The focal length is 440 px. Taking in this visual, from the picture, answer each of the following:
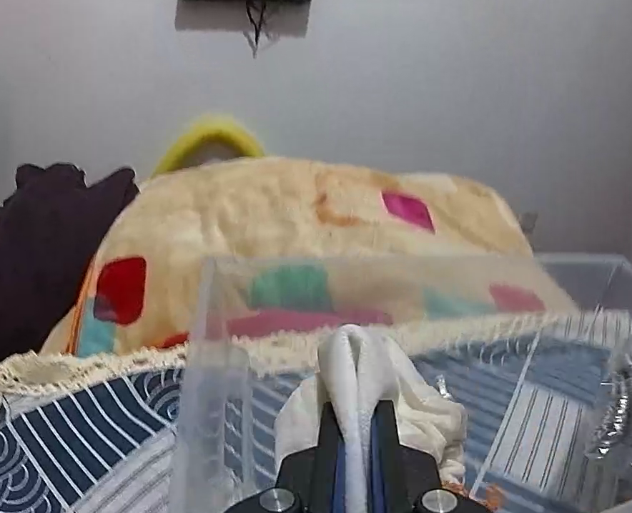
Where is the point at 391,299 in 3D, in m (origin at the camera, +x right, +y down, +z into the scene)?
(0.041, 0.023, 0.235)

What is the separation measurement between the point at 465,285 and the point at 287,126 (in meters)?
1.292

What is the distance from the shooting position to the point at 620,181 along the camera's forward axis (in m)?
1.735

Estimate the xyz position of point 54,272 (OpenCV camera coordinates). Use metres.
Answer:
(-0.358, 0.012, 0.525)

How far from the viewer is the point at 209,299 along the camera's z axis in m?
0.185

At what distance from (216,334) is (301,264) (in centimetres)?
5.6

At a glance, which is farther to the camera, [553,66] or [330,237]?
[553,66]

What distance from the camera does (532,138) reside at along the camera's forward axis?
157.6 cm

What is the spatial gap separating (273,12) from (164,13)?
0.345 metres

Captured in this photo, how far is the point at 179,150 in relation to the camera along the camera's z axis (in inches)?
54.37

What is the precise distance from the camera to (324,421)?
0.336 ft

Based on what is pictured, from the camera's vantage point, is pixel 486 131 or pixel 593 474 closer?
pixel 593 474

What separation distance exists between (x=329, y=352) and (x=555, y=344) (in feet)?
0.750

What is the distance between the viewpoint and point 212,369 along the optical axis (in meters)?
0.170

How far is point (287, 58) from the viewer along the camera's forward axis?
4.355 feet

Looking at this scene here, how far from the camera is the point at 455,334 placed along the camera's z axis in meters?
0.258

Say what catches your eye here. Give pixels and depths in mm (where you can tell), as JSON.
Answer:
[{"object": "yellow blanket", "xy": [289, 215], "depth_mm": 640}, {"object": "clear plastic bin", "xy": [218, 301]}, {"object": "white drawstring pouch", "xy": [368, 394], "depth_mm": 110}]

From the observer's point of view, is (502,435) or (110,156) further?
(110,156)
